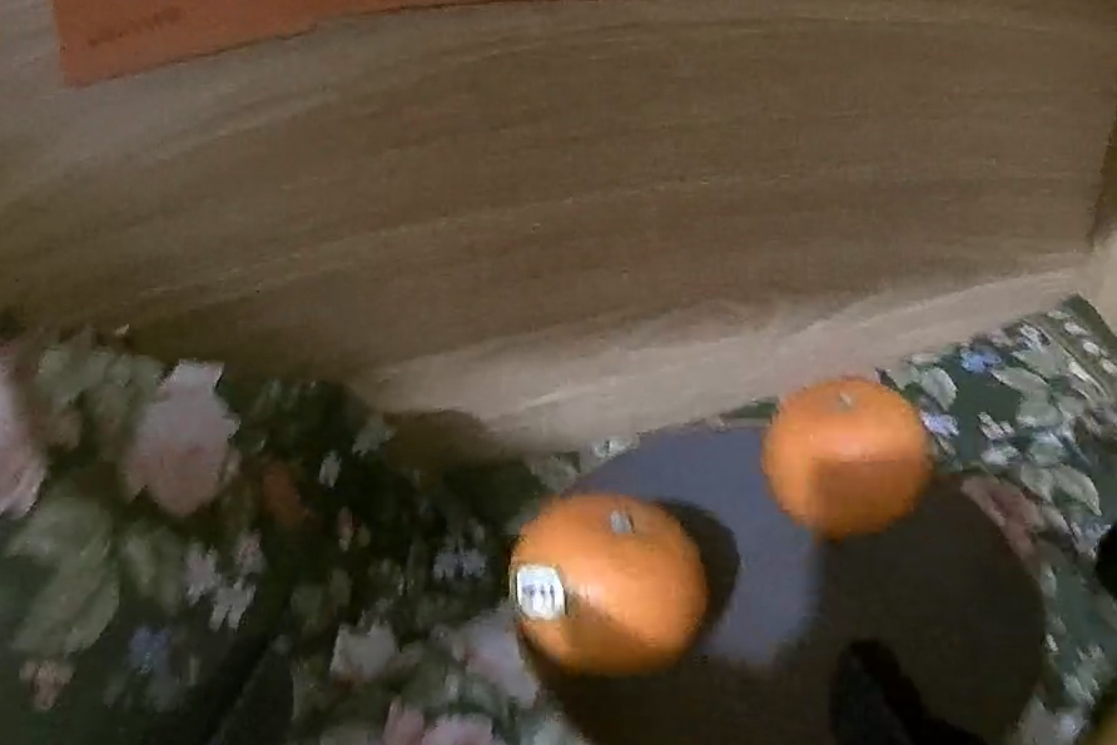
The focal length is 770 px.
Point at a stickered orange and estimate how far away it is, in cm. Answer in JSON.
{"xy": [610, 584], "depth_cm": 22.4}
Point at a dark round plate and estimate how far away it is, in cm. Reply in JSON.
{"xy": [912, 635], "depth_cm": 25.5}
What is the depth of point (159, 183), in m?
0.226
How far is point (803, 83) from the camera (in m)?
0.284
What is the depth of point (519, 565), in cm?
23.5
